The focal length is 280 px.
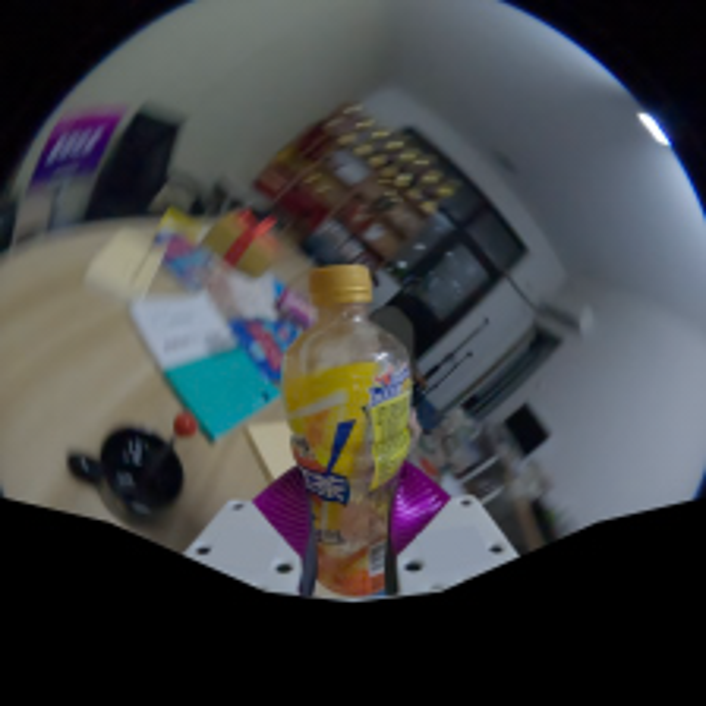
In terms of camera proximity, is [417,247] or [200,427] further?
[417,247]

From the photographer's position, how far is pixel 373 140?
2548 millimetres

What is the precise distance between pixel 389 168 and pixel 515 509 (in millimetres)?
3693

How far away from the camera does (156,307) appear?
0.387 meters

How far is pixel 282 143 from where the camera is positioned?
2317mm

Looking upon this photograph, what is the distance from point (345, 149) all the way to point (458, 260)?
77.38 inches

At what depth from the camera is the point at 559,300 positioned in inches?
114.29

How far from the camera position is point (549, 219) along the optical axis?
2.499 m

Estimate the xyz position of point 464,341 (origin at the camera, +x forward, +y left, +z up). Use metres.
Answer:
(3.594, -1.538, 0.136)

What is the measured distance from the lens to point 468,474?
7.007 feet

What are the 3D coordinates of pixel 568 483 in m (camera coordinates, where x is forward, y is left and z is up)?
(1.410, -1.661, -1.018)

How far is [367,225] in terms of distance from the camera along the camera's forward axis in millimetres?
2895

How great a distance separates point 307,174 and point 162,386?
10.375 ft

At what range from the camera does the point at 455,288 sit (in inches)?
131.17

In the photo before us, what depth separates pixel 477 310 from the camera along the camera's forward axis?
3.429 m

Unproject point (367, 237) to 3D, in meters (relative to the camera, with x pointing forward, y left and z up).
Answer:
(2.948, -0.158, 1.291)

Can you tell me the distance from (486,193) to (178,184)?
11.185 feet

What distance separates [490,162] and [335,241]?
2.304 metres

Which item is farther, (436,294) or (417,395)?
(417,395)

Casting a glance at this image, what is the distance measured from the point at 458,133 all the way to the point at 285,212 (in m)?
2.457

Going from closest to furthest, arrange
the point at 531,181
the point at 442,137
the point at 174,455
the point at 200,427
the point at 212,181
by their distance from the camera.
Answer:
the point at 174,455, the point at 200,427, the point at 212,181, the point at 531,181, the point at 442,137

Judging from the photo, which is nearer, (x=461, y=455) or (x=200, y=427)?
(x=200, y=427)

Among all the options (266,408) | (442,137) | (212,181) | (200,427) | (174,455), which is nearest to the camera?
(174,455)
